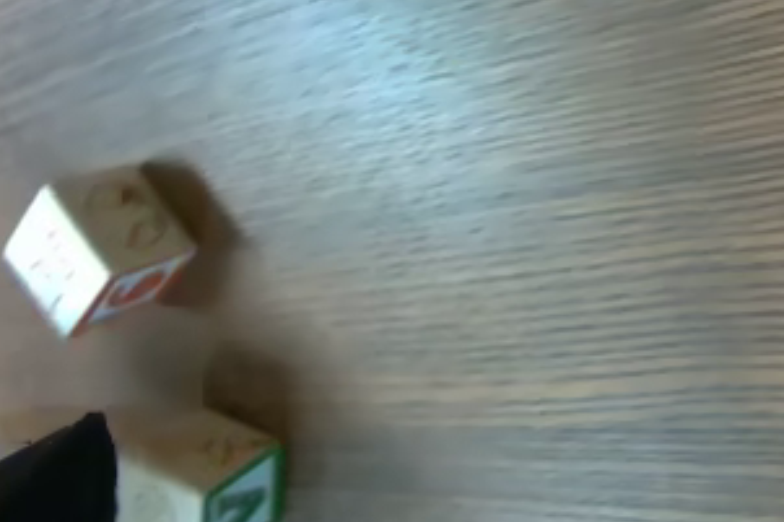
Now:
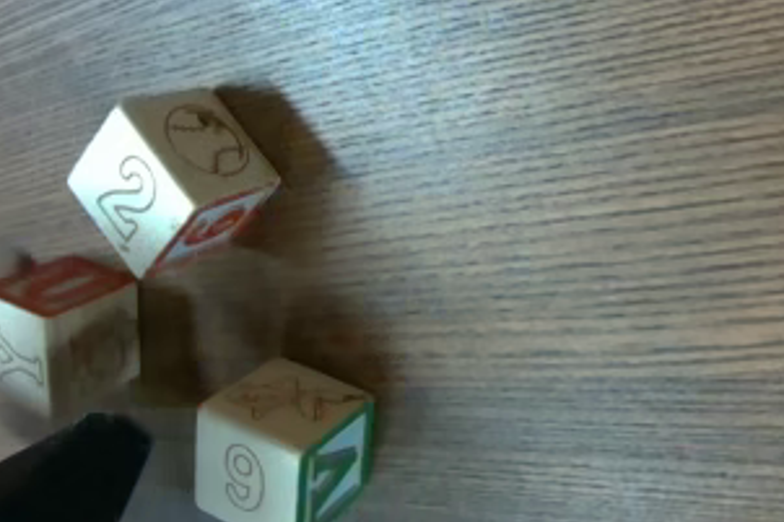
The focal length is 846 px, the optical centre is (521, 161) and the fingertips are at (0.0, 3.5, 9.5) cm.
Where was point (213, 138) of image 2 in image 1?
[131, 213]
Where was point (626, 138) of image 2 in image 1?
[476, 215]
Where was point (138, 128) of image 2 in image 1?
[63, 206]
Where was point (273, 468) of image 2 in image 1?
[181, 508]
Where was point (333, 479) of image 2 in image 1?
[240, 517]
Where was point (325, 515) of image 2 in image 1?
out of view
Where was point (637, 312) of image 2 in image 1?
[492, 369]
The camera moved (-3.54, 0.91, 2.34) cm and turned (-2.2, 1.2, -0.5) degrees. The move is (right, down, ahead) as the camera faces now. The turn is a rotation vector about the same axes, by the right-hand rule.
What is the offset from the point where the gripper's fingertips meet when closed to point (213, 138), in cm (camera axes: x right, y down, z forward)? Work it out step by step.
Same point in image 1: (131, 213)
Lens distortion: small
Without the rotation = (131, 213) rotated by (2.2, -1.2, 0.5) degrees = (110, 177)
Parallax in x = 110 - 213 = -103 px
Pixels from centre = 110 - 521 = -411 px
Depth = (focal length * move right - pixels from centre * move ahead) / parallax = (846 * (-3.54) - (-411) * 2.34) / (-103) = (-2994.84 - (-961.74)) / (-103) = -2033.1 / (-103) = 19.7 cm
Right of the camera = (x - centre x) * depth / focal length = (213 - 521) * 19.7 / 846 = -7.2 cm
Down from the camera = (y - centre y) * depth / focal length = (138 - 161) * 19.7 / 846 = -0.5 cm
From the fingertips = (right, down, depth) - fingertips = (-7.2, -0.5, 19.7) - (0.0, 3.5, 9.5) = (-7.2, -4.0, 10.2) cm
Between the fingers? no
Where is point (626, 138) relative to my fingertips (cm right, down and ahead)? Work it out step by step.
Same point in image 1: (476, 215)
Lens distortion: small
Without the rotation = (476, 215) rotated by (2.2, -1.2, 0.5) degrees = (458, 182)
Parallax in x = 458 - 626 = -168 px
Pixels from centre = 458 - 521 = -63 px
Depth = (focal length * move right - pixels from centre * move ahead) / parallax = (846 * (-3.54) - (-63) * 2.34) / (-168) = (-2994.84 - (-147.42)) / (-168) = -2847.42 / (-168) = 16.9 cm
Right of the camera = (x - centre x) * depth / focal length = (626 - 521) * 16.9 / 846 = 2.1 cm
Down from the camera = (y - centre y) * depth / focal length = (138 - 161) * 16.9 / 846 = -0.5 cm
From the fingertips = (right, down, depth) - fingertips = (2.1, -0.5, 16.9) - (0.0, 3.5, 9.5) = (2.1, -4.0, 7.4) cm
Between the fingers? no
